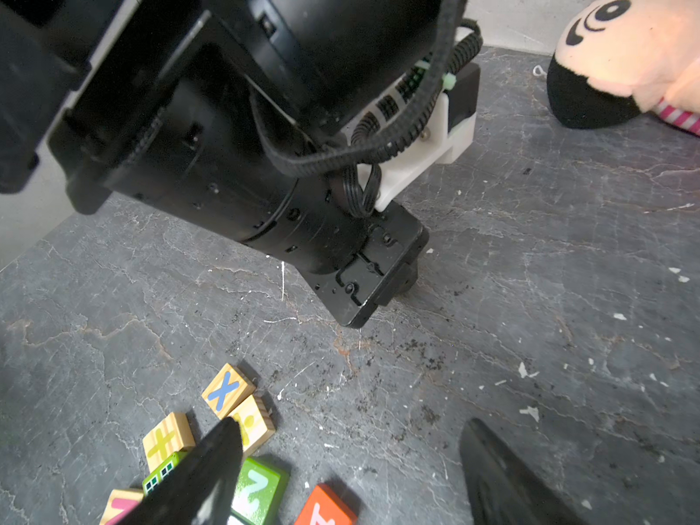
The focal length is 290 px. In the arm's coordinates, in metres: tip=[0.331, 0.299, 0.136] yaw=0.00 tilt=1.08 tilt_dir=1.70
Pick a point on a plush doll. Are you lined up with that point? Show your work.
Plush doll: pixel (692, 61)
Going straight down, the gripper lands at: (398, 455)
Error right in the picture ≈ 0.243 m
Error up in the picture ≈ 0.230 m
Picture right, in the arm's axes = (cos(yaw), sin(yaw)) = (cos(0.00), sin(0.00)) = (1.000, 0.000)
Picture up, in the arm's axes = (-sin(yaw), cos(yaw)) = (0.000, 1.000)
Move = error right * picture right + error up * picture up = 0.243 * (1.000, 0.000) + 0.230 * (0.000, 1.000) = (0.243, 0.230) m
New position = tip + move = (0.331, 0.299) + (0.243, 0.230) = (0.574, 0.529) m
Length of the move = sqrt(0.243^2 + 0.230^2) = 0.335 m
Lined up (within 0.02 m)? 0.335 >= 0.02, so no
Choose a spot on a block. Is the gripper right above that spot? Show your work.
Block: pixel (170, 438)
Going straight down, the gripper lands at: (398, 455)
Error right in the picture ≈ -0.171 m
Error up in the picture ≈ 0.010 m
Picture right, in the arm's axes = (cos(yaw), sin(yaw)) = (cos(0.00), sin(0.00)) = (1.000, 0.000)
Picture up, in the arm's axes = (-sin(yaw), cos(yaw)) = (0.000, 1.000)
Move = error right * picture right + error up * picture up = -0.171 * (1.000, 0.000) + 0.010 * (0.000, 1.000) = (-0.171, 0.010) m
New position = tip + move = (0.331, 0.299) + (-0.171, 0.010) = (0.160, 0.309) m
Length of the move = sqrt((-0.171)^2 + 0.010^2) = 0.171 m
Lined up (within 0.02 m)? 0.171 >= 0.02, so no
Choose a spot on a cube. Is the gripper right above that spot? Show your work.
Cube: pixel (231, 387)
Going straight down, the gripper lands at: (398, 455)
Error right in the picture ≈ -0.127 m
Error up in the picture ≈ 0.042 m
Picture right, in the arm's axes = (cos(yaw), sin(yaw)) = (cos(0.00), sin(0.00)) = (1.000, 0.000)
Picture up, in the arm's axes = (-sin(yaw), cos(yaw)) = (0.000, 1.000)
Move = error right * picture right + error up * picture up = -0.127 * (1.000, 0.000) + 0.042 * (0.000, 1.000) = (-0.127, 0.042) m
New position = tip + move = (0.331, 0.299) + (-0.127, 0.042) = (0.204, 0.341) m
Length of the move = sqrt((-0.127)^2 + 0.042^2) = 0.134 m
Lined up (within 0.02 m)? 0.134 >= 0.02, so no
